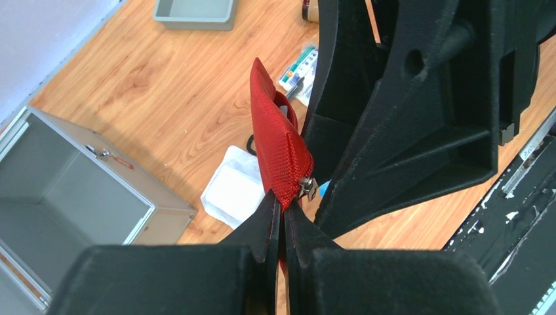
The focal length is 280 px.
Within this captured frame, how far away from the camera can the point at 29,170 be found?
43.4 centimetres

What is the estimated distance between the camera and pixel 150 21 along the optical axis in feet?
1.755

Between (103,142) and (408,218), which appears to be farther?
(103,142)

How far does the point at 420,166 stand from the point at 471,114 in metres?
0.029

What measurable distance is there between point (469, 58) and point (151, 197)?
0.348 metres

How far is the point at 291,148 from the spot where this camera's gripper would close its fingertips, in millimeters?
39

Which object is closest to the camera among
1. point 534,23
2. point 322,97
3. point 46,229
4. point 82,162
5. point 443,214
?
point 534,23

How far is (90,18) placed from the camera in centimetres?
54.8

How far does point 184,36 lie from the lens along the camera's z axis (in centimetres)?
51.6

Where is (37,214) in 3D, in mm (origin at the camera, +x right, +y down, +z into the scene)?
(-394, 86, 449)

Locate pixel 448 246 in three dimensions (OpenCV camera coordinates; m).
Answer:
(0.224, 0.116, 0.380)

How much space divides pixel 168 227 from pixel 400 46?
0.371 m

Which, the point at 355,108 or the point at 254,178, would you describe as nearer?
the point at 355,108

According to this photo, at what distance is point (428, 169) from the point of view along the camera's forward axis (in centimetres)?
12.8

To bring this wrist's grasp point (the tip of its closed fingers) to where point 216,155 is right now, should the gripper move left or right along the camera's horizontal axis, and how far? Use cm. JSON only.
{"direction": "left", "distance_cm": 10.6}

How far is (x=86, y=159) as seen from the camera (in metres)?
0.486

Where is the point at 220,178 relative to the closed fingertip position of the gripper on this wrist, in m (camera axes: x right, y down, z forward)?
(-0.095, 0.009, 0.284)

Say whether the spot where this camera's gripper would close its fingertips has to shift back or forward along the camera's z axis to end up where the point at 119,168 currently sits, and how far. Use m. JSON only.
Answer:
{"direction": "forward", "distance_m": 0.231}

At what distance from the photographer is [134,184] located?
0.354 metres

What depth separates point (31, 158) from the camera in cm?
42.5

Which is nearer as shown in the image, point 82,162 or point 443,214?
point 443,214

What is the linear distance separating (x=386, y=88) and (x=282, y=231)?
0.064 m

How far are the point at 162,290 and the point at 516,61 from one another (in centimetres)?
13.2

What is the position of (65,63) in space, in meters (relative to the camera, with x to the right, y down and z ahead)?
(-0.429, -0.191, 0.551)

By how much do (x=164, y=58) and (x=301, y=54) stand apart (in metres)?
0.252

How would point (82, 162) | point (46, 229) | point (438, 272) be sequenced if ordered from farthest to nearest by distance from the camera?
1. point (82, 162)
2. point (46, 229)
3. point (438, 272)

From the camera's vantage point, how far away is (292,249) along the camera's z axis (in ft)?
0.244
